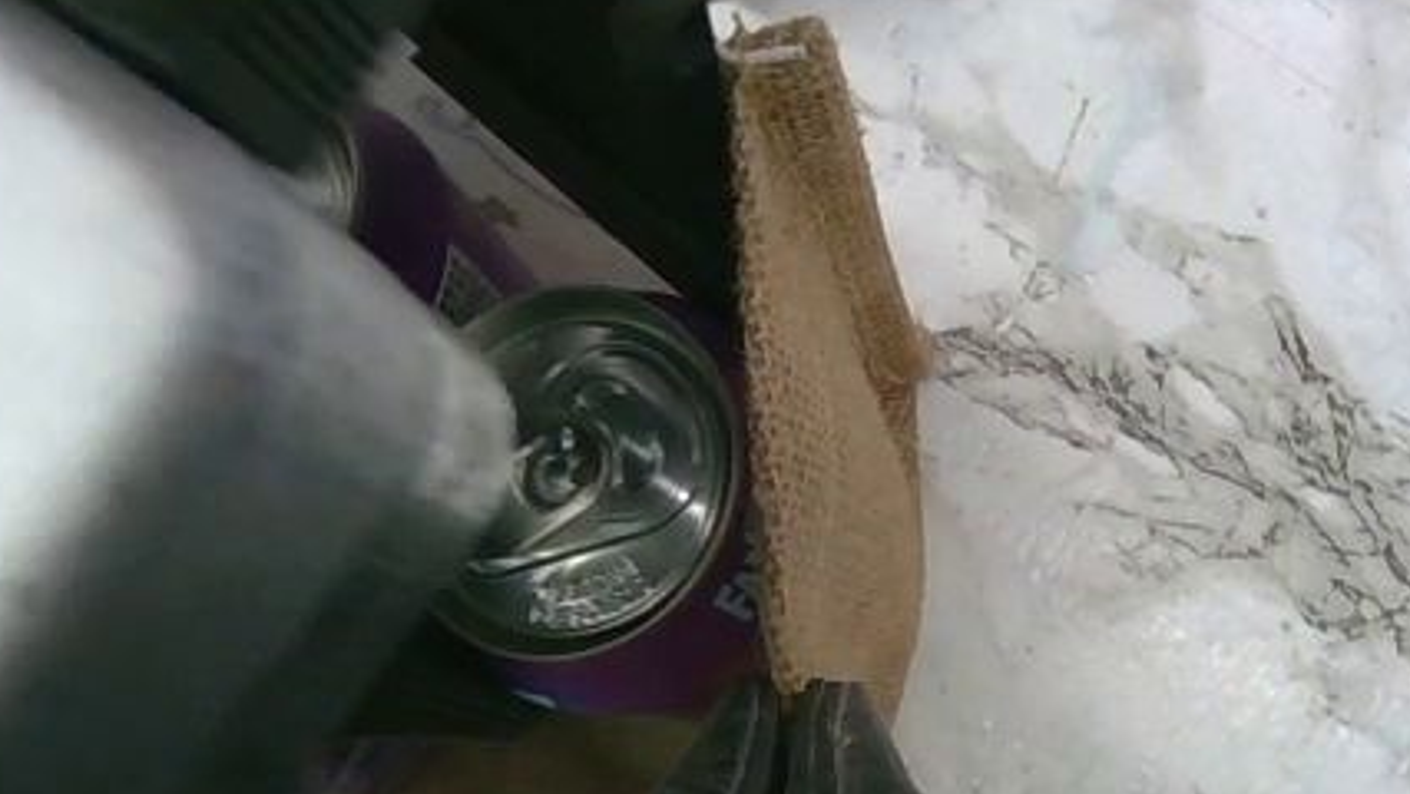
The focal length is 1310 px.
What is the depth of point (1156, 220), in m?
0.296
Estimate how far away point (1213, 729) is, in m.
0.287
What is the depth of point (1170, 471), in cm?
29.1
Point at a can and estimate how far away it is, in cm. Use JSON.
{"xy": [610, 587], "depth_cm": 17.4}
